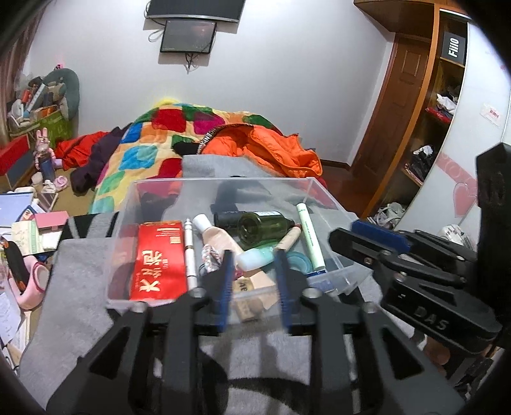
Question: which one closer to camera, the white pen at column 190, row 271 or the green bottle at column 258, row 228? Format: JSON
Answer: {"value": "white pen"}

